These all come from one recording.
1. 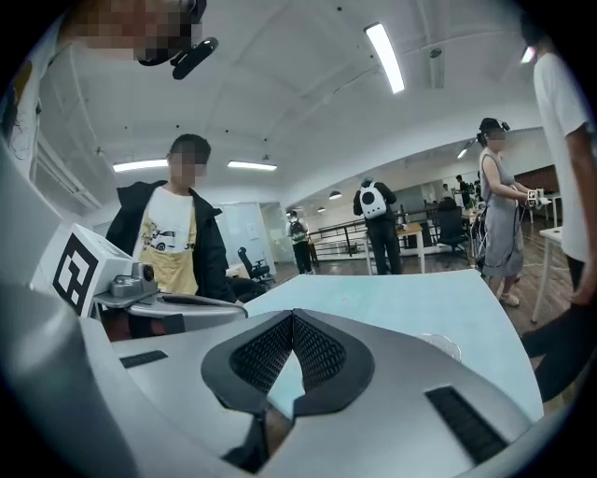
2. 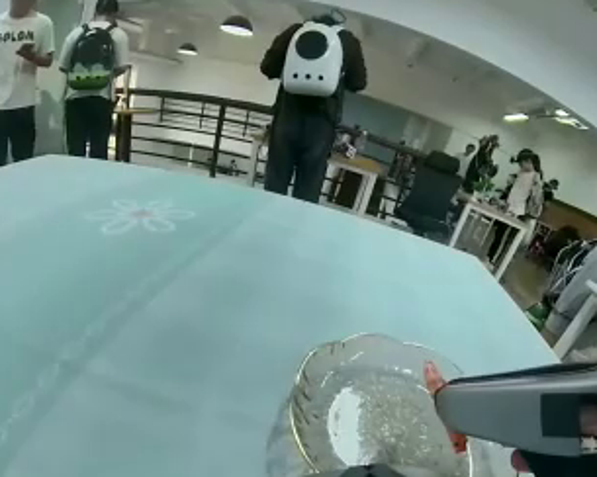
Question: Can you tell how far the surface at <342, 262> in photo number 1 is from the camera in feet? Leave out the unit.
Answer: 11.5

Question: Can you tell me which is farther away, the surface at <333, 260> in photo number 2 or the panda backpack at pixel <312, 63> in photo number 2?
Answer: panda backpack at pixel <312, 63> in photo number 2

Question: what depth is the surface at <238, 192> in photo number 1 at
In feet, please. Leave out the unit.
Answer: 11.4

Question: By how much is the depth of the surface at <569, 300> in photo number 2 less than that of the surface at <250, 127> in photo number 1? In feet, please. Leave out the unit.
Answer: 4.4

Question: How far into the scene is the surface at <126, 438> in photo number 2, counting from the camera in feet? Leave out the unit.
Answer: 0.4

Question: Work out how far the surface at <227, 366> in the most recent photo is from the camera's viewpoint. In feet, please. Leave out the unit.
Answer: 0.7

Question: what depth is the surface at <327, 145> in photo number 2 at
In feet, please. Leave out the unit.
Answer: 6.3

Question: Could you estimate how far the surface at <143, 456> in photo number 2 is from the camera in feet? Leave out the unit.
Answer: 0.4

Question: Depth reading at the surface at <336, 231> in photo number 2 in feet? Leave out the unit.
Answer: 1.8

